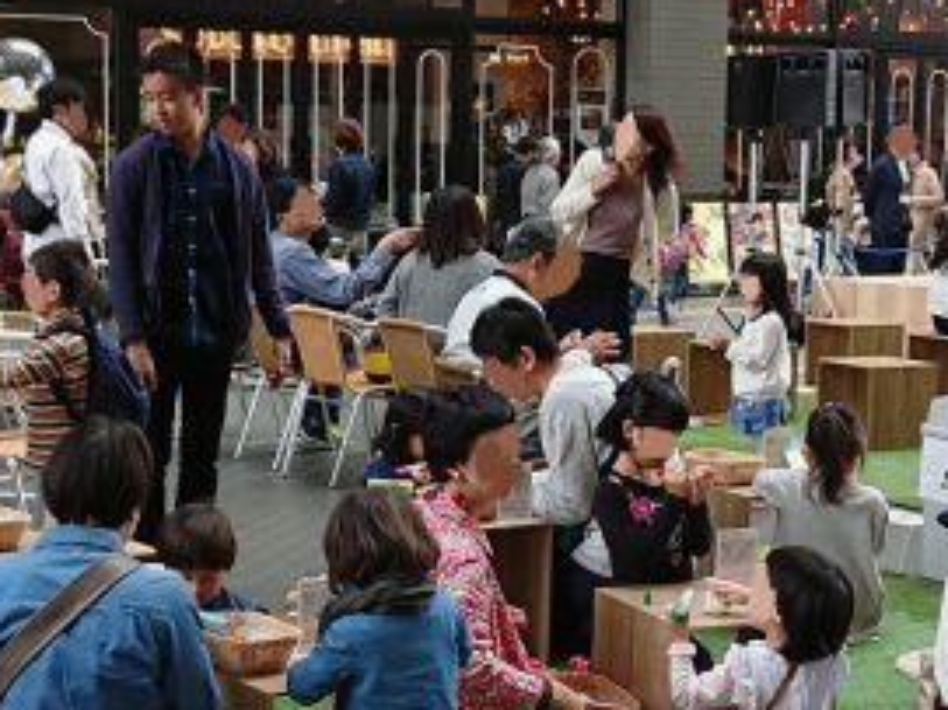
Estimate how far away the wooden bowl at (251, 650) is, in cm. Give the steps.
Endpoints: (205, 641), (298, 641)
Real size: about 21.6 cm
Size in pixels = 298 - 205 = 93 px
Focal length: about 2080 px
Depth = focal length * real size / size in pixels = 2080 * 21.6 / 93 = 483.1 cm
